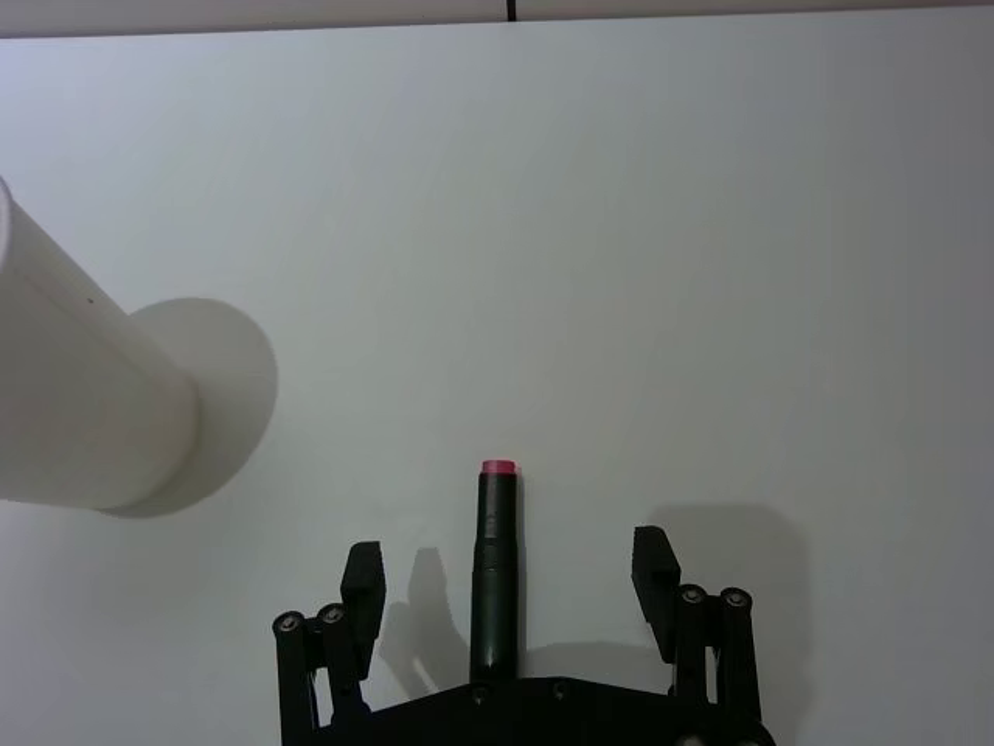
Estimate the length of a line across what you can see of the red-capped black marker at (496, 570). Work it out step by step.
Actual size ~ 1.5 cm
Endpoints: (474, 570), (517, 570)
Size in the image = 517 - 474 = 43 px
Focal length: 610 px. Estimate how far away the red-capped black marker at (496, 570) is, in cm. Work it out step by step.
Depth = focal length * actual size / size in the image = 610 * 1.5 / 43 = 21.3 cm
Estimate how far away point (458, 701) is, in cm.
11.7
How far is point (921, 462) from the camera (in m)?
0.23
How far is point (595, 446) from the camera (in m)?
0.24
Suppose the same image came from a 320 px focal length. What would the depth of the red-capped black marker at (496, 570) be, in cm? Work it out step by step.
Depth = focal length * actual size / size in the image = 320 * 1.5 / 43 = 11.2 cm
